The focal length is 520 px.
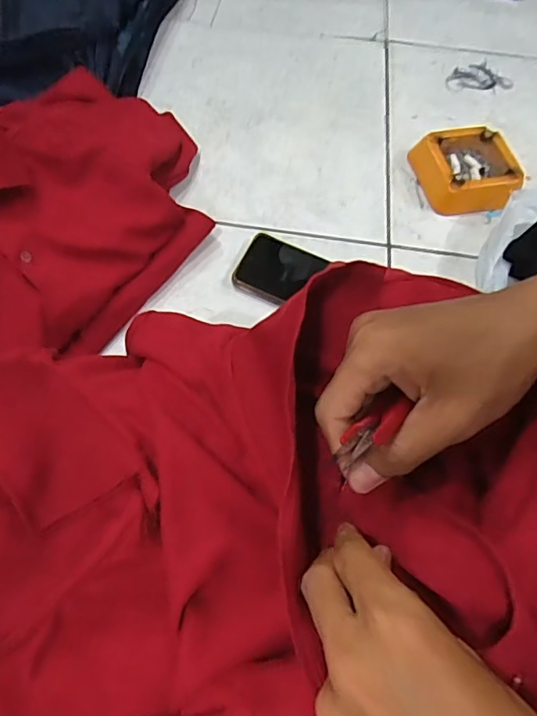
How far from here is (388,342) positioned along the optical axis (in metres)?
0.26

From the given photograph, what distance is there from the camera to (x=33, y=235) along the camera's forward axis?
497mm

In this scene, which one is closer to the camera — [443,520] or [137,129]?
[443,520]

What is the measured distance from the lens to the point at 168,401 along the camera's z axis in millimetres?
309

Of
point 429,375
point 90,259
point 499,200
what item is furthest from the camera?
point 499,200

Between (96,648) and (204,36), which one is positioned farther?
(204,36)

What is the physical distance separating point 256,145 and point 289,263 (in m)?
0.18

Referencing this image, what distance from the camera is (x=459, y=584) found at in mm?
265

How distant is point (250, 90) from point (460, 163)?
0.29m

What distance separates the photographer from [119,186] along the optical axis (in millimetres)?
529

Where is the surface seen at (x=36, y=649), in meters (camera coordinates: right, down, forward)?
(-0.126, 0.155, 0.269)

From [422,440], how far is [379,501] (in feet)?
0.16

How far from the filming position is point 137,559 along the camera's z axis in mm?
277

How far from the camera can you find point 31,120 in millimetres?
541

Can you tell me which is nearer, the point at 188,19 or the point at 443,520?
the point at 443,520

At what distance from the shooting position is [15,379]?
28.1 cm

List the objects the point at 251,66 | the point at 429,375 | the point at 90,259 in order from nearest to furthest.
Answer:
the point at 429,375, the point at 90,259, the point at 251,66

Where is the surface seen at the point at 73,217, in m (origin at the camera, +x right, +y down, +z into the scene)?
(-0.201, -0.143, 0.511)

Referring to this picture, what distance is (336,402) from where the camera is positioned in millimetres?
274

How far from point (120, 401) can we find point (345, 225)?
423 mm

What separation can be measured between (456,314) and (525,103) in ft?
2.11

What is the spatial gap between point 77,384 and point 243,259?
1.113 feet

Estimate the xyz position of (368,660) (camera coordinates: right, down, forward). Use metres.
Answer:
(0.035, 0.112, 0.202)
